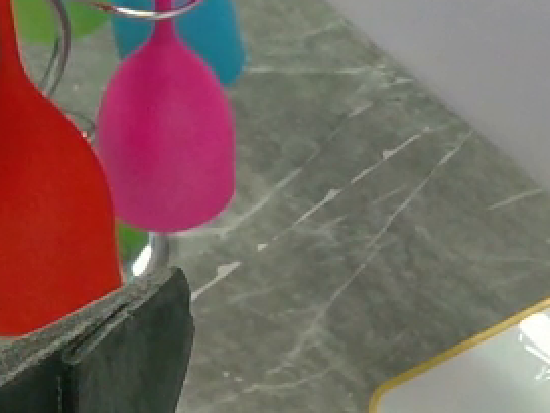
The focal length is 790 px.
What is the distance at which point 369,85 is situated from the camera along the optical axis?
80.2 centimetres

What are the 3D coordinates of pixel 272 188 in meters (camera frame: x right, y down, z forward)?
(0.000, -0.017, 0.731)

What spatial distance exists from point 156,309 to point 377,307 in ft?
1.802

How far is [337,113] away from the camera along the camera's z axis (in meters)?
0.781

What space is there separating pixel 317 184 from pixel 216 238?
105 millimetres

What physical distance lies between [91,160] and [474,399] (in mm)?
317

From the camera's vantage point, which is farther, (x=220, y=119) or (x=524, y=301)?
(x=524, y=301)

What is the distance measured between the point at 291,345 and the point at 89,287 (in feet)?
0.891

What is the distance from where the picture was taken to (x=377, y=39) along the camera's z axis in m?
0.829

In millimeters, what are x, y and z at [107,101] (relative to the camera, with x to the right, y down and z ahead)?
(-90, -58, 461)

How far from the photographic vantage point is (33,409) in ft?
0.308

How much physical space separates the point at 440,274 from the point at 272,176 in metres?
0.177

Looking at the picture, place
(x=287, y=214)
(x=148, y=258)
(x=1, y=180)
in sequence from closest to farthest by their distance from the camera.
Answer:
(x=1, y=180) < (x=148, y=258) < (x=287, y=214)

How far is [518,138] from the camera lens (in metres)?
0.734

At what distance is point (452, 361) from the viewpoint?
1.868 feet

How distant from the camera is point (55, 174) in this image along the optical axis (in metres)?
0.382

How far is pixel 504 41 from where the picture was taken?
2.222 ft

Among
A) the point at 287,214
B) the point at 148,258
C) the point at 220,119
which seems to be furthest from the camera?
the point at 287,214

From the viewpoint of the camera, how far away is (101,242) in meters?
0.407

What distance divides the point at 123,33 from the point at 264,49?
31.9cm

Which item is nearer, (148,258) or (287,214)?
(148,258)

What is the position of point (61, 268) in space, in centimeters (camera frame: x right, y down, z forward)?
(-9.7, 2.9, 39.4)
